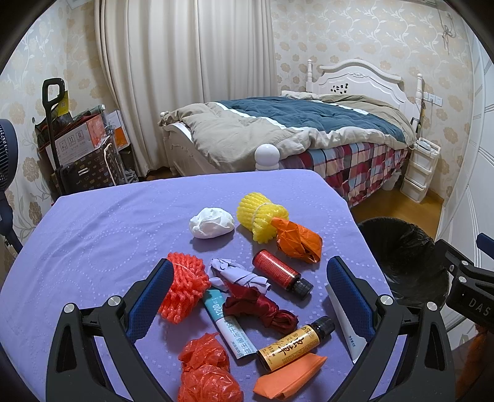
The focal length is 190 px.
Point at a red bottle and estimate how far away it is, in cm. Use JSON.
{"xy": [281, 272], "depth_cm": 18.5}
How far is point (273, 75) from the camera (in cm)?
208.7
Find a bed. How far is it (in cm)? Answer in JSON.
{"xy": [309, 130], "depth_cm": 51.2}
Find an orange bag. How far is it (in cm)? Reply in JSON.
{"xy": [298, 243], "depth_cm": 19.6}
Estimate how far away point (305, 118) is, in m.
0.687
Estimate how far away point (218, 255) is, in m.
0.233
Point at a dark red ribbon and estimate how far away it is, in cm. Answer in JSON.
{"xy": [259, 308], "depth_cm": 15.2}
